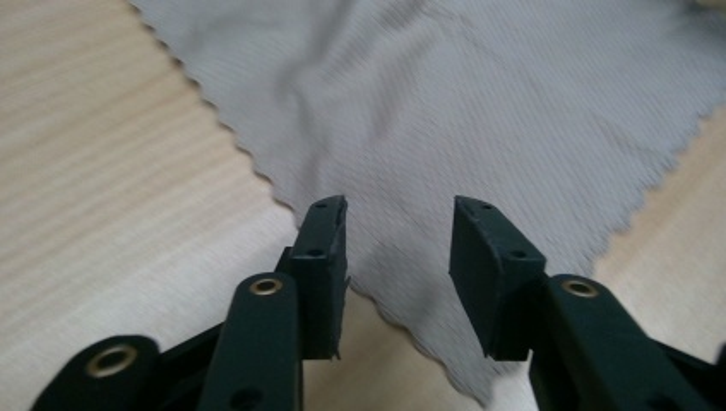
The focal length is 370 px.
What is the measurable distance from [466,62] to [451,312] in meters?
0.114

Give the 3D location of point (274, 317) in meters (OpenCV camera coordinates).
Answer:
(-0.015, 0.019, 0.062)

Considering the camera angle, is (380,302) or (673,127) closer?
(380,302)

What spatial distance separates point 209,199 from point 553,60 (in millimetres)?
166

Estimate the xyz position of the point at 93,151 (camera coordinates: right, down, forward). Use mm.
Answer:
(-99, -20, 135)

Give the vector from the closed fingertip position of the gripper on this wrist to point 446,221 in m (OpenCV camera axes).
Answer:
(0.020, -0.002, 0.018)

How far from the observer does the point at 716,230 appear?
13.9cm

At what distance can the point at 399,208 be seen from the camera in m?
0.133

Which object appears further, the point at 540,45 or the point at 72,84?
the point at 540,45

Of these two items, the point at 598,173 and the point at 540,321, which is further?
the point at 598,173

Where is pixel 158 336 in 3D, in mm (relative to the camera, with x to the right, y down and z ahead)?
(-60, 38, 108)

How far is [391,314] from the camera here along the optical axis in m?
0.116

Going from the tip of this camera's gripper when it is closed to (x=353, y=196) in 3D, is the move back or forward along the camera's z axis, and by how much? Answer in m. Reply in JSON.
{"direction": "forward", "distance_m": 0.021}

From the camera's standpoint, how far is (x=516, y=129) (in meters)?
0.154

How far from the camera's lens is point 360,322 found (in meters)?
0.114

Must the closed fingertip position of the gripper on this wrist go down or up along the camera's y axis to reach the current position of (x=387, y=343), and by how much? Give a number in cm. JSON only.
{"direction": "down", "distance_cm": 3.4}

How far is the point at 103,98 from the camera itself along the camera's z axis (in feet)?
0.480

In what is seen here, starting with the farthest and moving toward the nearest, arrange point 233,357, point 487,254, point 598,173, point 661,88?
point 661,88 → point 598,173 → point 487,254 → point 233,357

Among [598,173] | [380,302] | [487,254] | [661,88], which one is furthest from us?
[661,88]

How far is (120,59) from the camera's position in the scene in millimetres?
156

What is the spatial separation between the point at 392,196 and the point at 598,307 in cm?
8.0

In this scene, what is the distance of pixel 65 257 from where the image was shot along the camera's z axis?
11.6 cm

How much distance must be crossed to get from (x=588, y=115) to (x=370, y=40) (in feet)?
0.336

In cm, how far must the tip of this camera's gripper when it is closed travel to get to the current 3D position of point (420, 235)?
1.9

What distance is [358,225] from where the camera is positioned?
0.129 m

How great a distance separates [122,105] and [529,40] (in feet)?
0.607

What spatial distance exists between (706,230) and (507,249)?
0.390 feet
